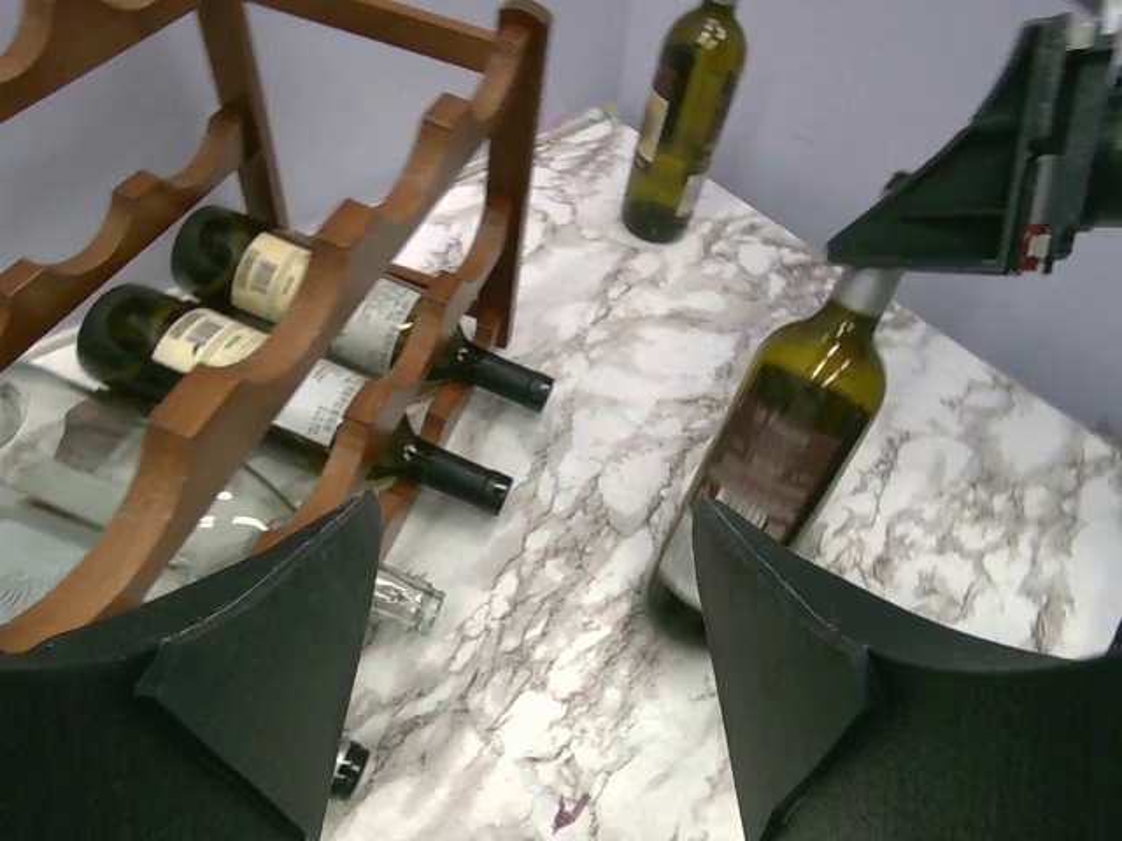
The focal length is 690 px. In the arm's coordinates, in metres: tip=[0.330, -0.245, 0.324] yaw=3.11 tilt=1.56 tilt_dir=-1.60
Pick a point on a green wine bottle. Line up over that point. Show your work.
Green wine bottle: at (232, 261)
Where the gripper would land: (478, 805)
Gap right in the image ~ -0.212 m
Gap up in the image ~ 0.331 m
Image right, in the arm's axes = (cos(yaw), sin(yaw)) = (cos(3.11), sin(3.11)) = (-1.000, 0.032)
Image up, in the arm's axes = (-sin(yaw), cos(yaw)) = (-0.032, -1.000)
Move = gap right * image right + gap up * image up = -0.212 * (-1.000, 0.032) + 0.331 * (-0.032, -1.000) = (0.201, -0.338) m
New position = tip + move = (0.330, -0.245) + (0.201, -0.338) = (0.531, -0.583) m
Length of the move = sqrt(0.201**2 + (-0.338)**2) = 0.393 m
Lined up before moving (within 0.02 m)? 0.393 >= 0.02, so no
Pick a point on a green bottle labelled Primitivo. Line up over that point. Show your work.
Green bottle labelled Primitivo: at (809, 402)
Where the gripper would land: (478, 805)
Gap right in the image ~ 0.145 m
Gap up in the image ~ 0.150 m
Image right, in the arm's axes = (cos(yaw), sin(yaw)) = (cos(3.11), sin(3.11)) = (-1.000, 0.032)
Image up, in the arm's axes = (-sin(yaw), cos(yaw)) = (-0.032, -1.000)
Move = gap right * image right + gap up * image up = 0.145 * (-1.000, 0.032) + 0.150 * (-0.032, -1.000) = (-0.150, -0.145) m
New position = tip + move = (0.330, -0.245) + (-0.150, -0.145) = (0.180, -0.390) m
Length of the move = sqrt((-0.150)**2 + (-0.145)**2) = 0.209 m
Lined up before moving (within 0.02 m)? 0.209 >= 0.02, so no
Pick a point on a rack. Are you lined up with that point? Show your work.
Rack: at (204, 430)
Where the gripper would land: (478, 805)
Gap right in the image ~ -0.097 m
Gap up in the image ~ 0.048 m
Image right, in the arm's axes = (cos(yaw), sin(yaw)) = (cos(3.11), sin(3.11)) = (-1.000, 0.032)
Image up, in the arm's axes = (-sin(yaw), cos(yaw)) = (-0.032, -1.000)
Move = gap right * image right + gap up * image up = -0.097 * (-1.000, 0.032) + 0.048 * (-0.032, -1.000) = (0.095, -0.051) m
New position = tip + move = (0.330, -0.245) + (0.095, -0.051) = (0.425, -0.296) m
Length of the move = sqrt(0.095**2 + (-0.051)**2) = 0.108 m
Lined up (within 0.02 m)? 0.108 >= 0.02, so no
